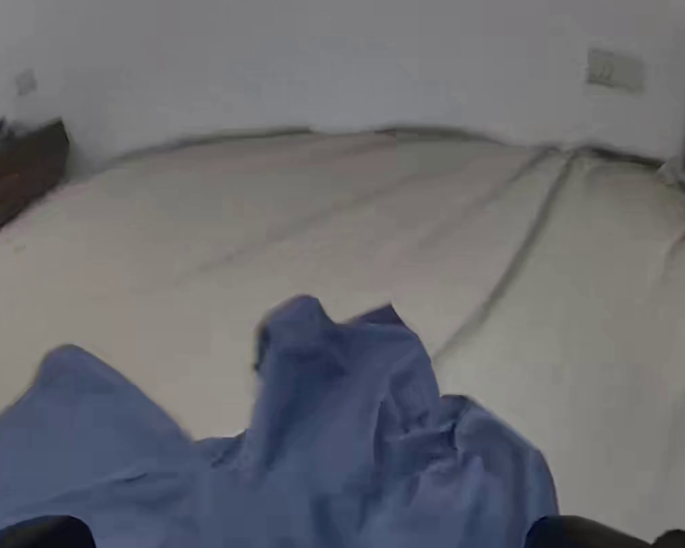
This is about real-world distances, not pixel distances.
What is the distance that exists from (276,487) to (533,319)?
11.34 inches

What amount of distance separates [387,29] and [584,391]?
1.019 m

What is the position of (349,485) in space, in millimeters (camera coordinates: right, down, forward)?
(7, 137, 226)

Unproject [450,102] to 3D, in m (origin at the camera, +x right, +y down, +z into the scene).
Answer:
(0.307, -0.491, 1.018)

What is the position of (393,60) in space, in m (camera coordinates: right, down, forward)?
(0.151, -0.602, 0.994)

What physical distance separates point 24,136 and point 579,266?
1.828m

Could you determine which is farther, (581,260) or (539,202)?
(539,202)

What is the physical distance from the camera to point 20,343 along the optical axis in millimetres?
404

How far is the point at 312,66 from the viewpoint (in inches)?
41.64

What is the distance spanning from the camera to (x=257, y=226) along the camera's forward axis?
57.9cm

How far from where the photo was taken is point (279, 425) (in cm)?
26.5

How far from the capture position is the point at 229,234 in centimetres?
56.7

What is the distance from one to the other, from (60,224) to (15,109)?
1288 millimetres

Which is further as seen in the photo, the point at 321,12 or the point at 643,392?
the point at 321,12

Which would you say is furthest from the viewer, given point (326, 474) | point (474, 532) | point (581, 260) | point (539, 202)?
point (539, 202)

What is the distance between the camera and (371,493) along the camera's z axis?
223 millimetres

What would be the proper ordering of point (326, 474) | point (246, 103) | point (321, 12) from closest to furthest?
1. point (326, 474)
2. point (321, 12)
3. point (246, 103)

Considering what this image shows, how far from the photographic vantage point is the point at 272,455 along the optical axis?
25.4 centimetres

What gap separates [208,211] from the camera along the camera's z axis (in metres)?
0.660

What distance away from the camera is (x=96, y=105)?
1.282 meters

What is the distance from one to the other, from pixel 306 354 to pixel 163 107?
131.6 cm

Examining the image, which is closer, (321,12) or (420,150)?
(420,150)

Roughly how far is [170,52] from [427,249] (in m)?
1.175
